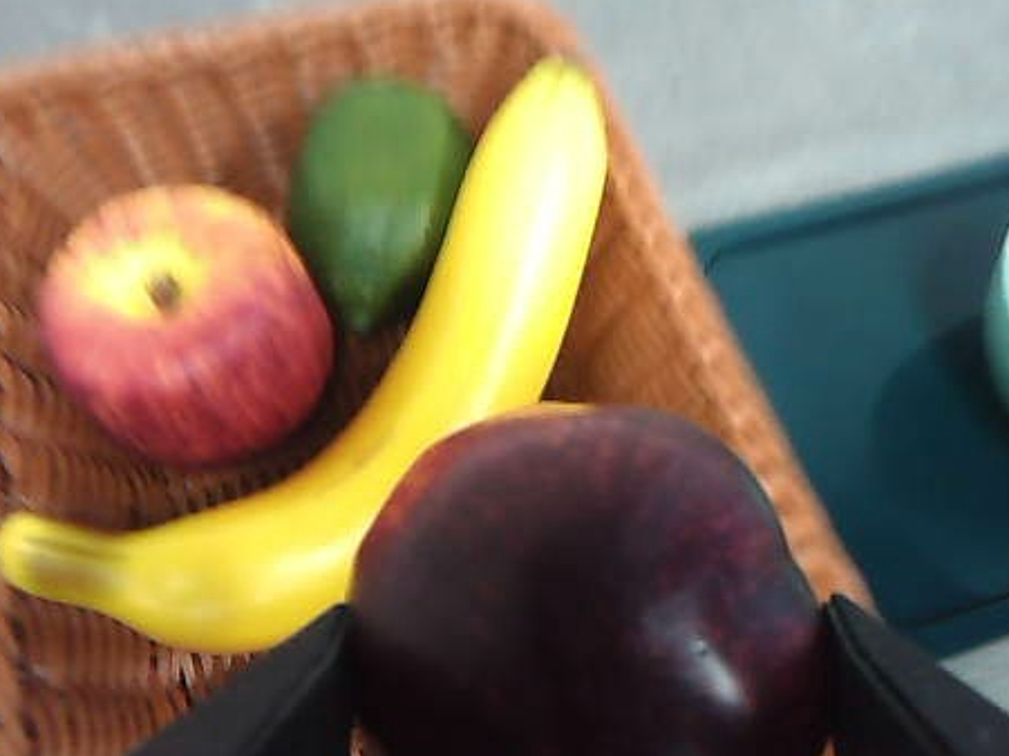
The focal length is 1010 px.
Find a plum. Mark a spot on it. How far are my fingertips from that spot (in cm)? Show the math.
Where the fingertips would meet: at (602, 629), depth ≈ 12.3 cm
Plum: at (589, 640), depth ≈ 10.2 cm
Forward = object depth − fingertip depth = 10.2 − 12.3 = -2.1 cm
Right of the fingertips ≈ -0.1 cm
Down from the fingertips ≈ -0.4 cm
Distance = √(forward² + right² + down²) = √((-2.1)² + (-0.1)² + (-0.4)²) = 2.1 cm
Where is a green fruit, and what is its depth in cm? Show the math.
Location: (385, 150)
Edge pixels: (294, 177), (445, 227)
Apparent size = √((445 − 294)² + (227 − 177)²) = 159 px
Physical size ≈ 4.6 cm
Distance = focal length × physical size / apparent size = 1010 × 4.6 / 159 = 29.2 cm
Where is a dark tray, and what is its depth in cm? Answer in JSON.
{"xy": [853, 294], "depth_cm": 36.1}
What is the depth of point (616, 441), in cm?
11.7
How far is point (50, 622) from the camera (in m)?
0.237
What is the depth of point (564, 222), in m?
0.280
